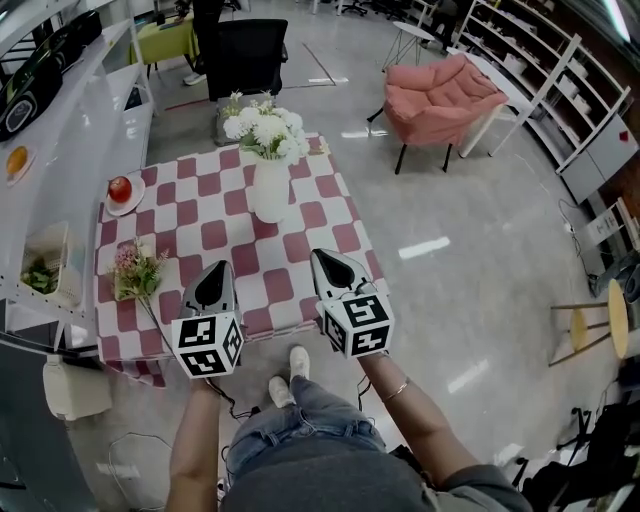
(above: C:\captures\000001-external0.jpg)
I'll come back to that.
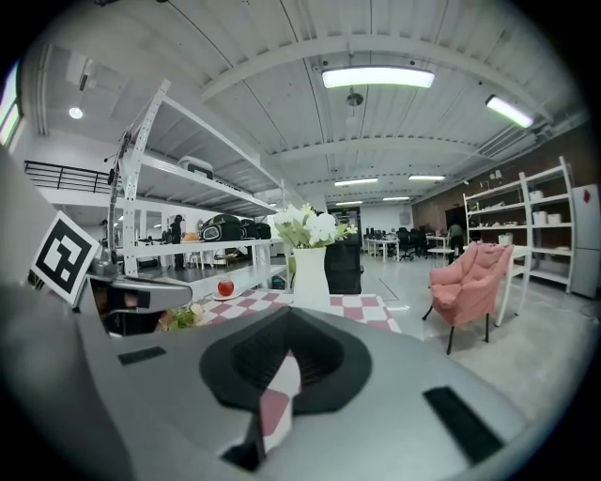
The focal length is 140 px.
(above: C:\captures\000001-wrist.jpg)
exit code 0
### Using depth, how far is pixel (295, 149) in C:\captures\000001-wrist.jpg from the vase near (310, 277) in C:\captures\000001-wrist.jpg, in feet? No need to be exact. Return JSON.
{"estimate_ft": 10}

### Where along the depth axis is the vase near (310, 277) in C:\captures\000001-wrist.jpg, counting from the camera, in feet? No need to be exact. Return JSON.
{"estimate_ft": 1}

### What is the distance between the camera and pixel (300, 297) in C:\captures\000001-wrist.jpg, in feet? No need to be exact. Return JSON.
{"estimate_ft": 1}

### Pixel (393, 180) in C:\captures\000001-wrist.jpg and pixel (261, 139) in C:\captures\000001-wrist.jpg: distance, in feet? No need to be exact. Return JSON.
{"estimate_ft": 15}

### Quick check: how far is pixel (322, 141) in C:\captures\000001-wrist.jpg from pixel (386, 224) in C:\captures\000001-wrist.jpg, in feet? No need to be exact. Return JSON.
{"estimate_ft": 14}

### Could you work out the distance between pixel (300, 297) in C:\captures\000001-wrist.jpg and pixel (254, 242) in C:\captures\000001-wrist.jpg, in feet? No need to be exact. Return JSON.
{"estimate_ft": 4}

